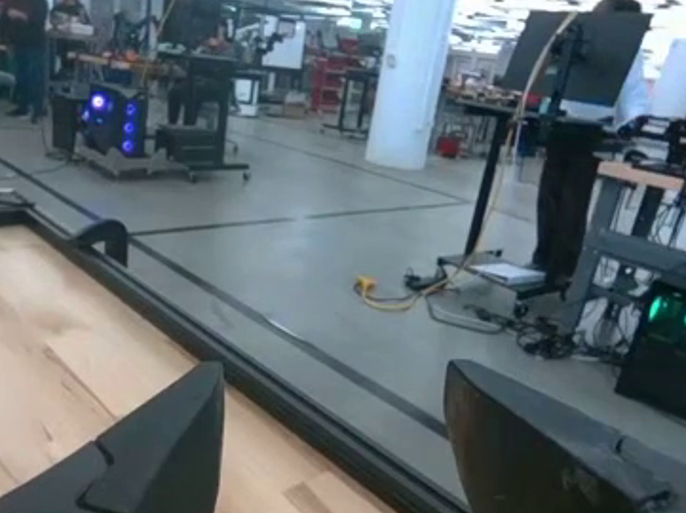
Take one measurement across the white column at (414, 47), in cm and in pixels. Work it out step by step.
True size: about 51.3 cm
Edge pixels: (385, 42), (445, 53)
Apparent size = sqrt((445 - 385)^2 + (53 - 42)^2) = 61 px
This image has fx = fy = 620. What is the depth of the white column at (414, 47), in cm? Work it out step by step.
Depth = focal length * true size / apparent size = 620 * 51.3 / 61 = 521.4 cm
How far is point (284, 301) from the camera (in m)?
3.154
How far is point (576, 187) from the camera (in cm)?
328.7
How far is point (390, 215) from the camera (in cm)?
509.0
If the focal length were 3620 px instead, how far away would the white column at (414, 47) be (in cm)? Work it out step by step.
Depth = focal length * true size / apparent size = 3620 * 51.3 / 61 = 3044.4 cm
